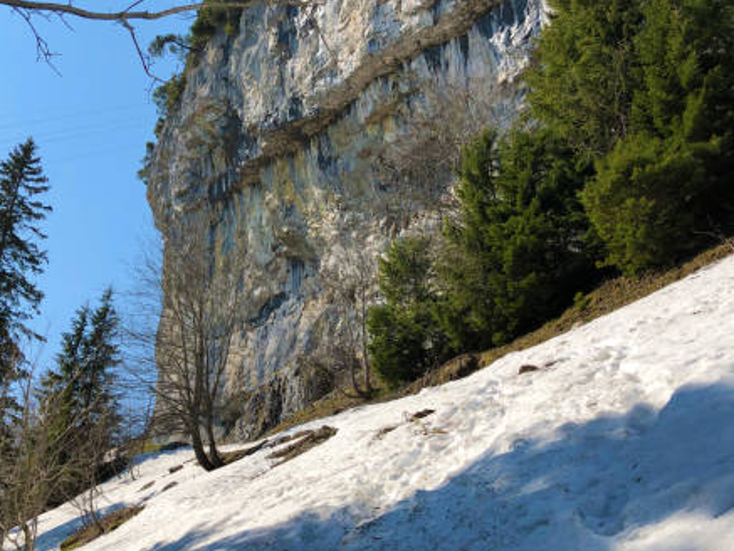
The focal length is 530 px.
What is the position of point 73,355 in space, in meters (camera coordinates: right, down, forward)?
(-14.20, 3.82, 25.26)

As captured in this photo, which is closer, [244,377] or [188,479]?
[188,479]

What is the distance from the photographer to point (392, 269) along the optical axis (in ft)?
51.6

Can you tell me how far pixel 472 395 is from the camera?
6.87m

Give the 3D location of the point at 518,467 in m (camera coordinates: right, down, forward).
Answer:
(1.17, 1.49, 4.39)

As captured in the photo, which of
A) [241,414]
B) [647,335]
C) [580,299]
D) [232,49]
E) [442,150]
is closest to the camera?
[647,335]

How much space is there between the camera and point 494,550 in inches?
140

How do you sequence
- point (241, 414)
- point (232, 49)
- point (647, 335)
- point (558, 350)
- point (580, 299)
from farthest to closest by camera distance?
point (232, 49) > point (241, 414) > point (580, 299) > point (558, 350) > point (647, 335)

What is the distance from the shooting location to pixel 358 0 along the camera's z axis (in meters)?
25.5

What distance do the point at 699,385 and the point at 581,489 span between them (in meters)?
1.32

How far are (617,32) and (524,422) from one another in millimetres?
10581

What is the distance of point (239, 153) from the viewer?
32.5m

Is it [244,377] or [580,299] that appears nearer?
[580,299]

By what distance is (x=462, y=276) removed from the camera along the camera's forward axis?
40.8ft

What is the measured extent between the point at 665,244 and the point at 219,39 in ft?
107

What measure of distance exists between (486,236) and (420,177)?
10.1 m

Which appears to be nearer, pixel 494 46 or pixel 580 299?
pixel 580 299

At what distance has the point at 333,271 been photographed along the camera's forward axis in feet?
79.3

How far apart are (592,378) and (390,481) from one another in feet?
7.27

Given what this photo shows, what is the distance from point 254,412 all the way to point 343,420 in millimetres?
14456

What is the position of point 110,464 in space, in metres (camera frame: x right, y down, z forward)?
(-10.68, 7.78, 22.15)

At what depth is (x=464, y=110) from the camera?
18.7 m

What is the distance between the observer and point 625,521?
3.19 metres
